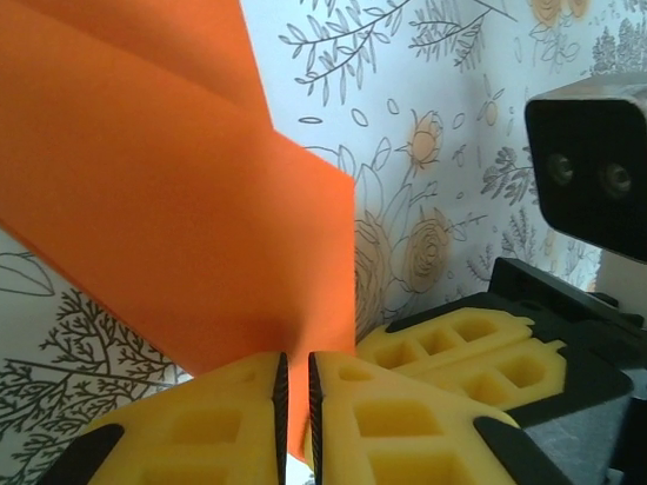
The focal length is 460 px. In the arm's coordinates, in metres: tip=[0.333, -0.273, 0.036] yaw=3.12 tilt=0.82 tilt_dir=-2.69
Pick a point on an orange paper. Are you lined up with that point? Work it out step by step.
Orange paper: pixel (146, 157)
Where the gripper would land if it went straight down: (285, 364)
Error right in the image ≈ -0.025 m
Error up in the image ≈ 0.044 m
Image right, in the arm's axes = (cos(yaw), sin(yaw)) = (cos(3.12), sin(3.12)) = (-1.000, 0.022)
Image up, in the arm's axes = (-sin(yaw), cos(yaw)) = (-0.022, -1.000)
Move = error right * image right + error up * image up = -0.025 * (-1.000, 0.022) + 0.044 * (-0.022, -1.000) = (0.024, -0.045) m
Target = tip + move = (0.333, -0.273) + (0.024, -0.045) = (0.357, -0.318) m
Distance to move = sqrt(0.024^2 + (-0.045)^2) = 0.051 m
Lined up (within 0.02 m)? 0.051 >= 0.02, so no
